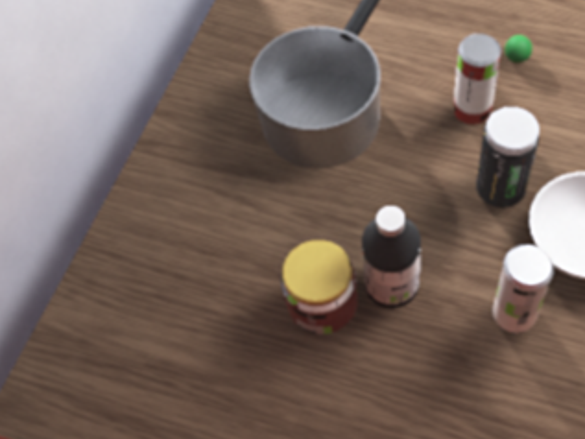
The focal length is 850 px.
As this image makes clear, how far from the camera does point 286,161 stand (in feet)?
3.806

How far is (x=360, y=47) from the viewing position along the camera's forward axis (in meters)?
1.136

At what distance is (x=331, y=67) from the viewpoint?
1211mm

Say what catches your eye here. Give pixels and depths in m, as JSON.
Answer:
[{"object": "bottle", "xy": [392, 259], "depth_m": 0.931}, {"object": "can", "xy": [477, 78], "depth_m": 1.064}, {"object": "jar", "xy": [506, 157], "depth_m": 0.984}]

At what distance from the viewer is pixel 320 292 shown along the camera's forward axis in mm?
955

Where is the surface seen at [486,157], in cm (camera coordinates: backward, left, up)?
(-101.2, -23.5, 7.5)

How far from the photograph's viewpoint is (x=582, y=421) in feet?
3.089

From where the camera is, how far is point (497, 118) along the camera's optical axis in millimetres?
991

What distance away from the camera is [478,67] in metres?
1.045

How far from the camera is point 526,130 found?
979 millimetres

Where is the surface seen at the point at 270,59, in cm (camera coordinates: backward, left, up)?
(-116.0, 2.9, 21.7)
